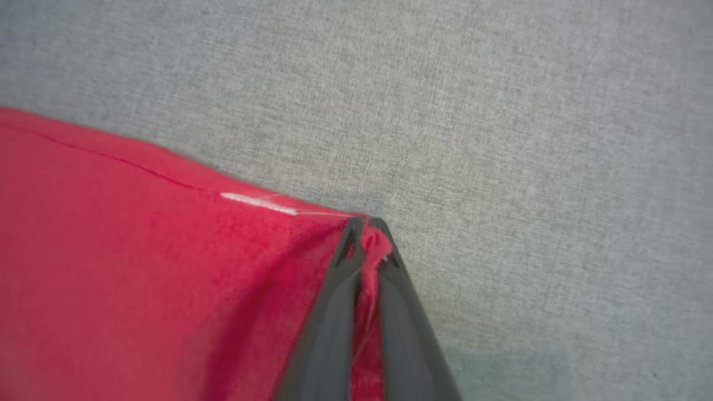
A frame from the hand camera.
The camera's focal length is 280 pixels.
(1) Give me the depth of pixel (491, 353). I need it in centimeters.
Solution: Estimated at 10.3 centimeters.
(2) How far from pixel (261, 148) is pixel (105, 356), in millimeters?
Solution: Just about 95 millimeters.
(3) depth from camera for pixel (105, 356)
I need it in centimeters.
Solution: Around 9.5 centimeters.
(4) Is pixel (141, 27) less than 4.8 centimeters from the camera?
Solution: no
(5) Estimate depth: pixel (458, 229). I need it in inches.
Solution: Pixel (458, 229) sits about 4.2 inches away.
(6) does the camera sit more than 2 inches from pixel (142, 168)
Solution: yes
